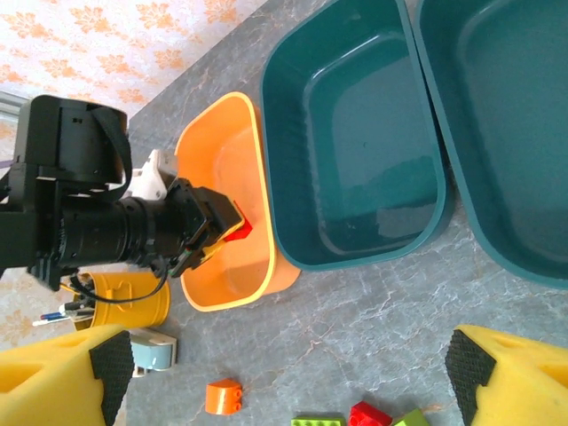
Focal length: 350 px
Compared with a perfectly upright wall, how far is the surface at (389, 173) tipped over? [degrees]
approx. 89 deg
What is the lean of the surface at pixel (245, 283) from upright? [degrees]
approx. 88 deg
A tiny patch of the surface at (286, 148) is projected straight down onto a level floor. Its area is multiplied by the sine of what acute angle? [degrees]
approx. 6 deg
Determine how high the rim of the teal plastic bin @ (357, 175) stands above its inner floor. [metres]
approx. 0.065 m
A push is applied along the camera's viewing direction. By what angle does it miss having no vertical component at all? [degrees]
approx. 47 deg
